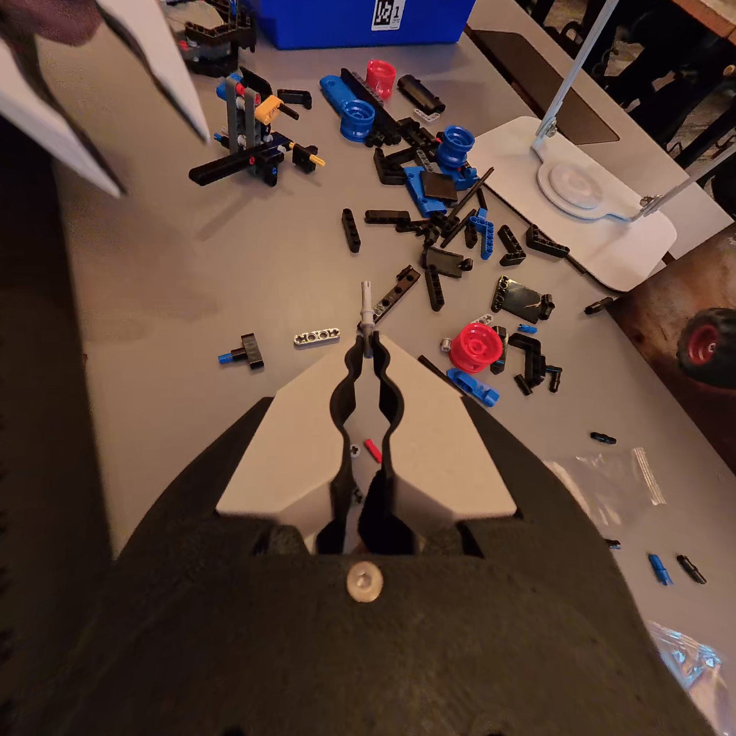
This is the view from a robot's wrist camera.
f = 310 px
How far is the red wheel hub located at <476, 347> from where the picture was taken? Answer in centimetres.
21.9 cm.
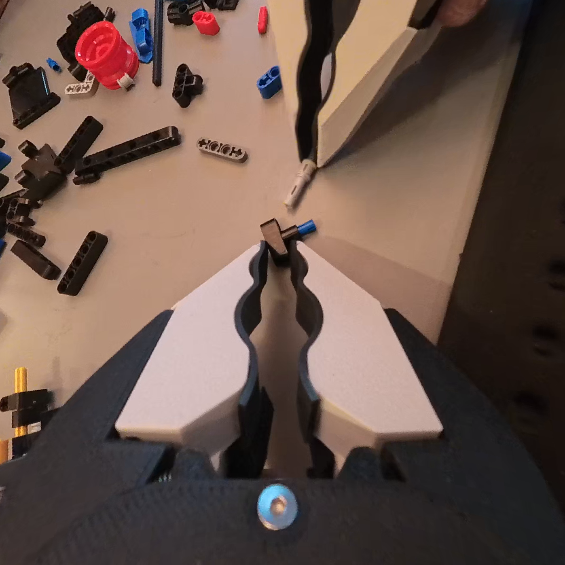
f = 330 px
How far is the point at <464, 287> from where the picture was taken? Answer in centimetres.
12.2 cm.
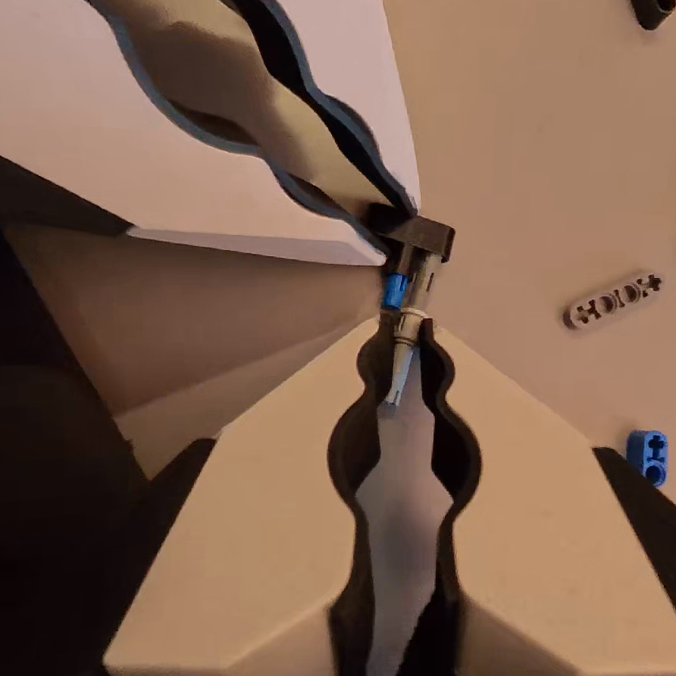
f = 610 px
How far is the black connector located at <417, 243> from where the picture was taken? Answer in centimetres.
15.3 cm.
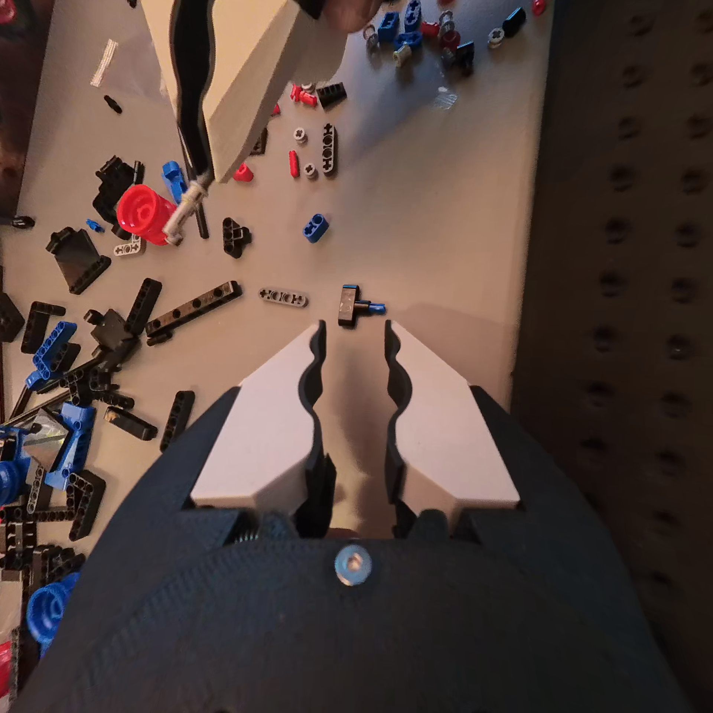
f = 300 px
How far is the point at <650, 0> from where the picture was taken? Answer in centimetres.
12.3 cm.
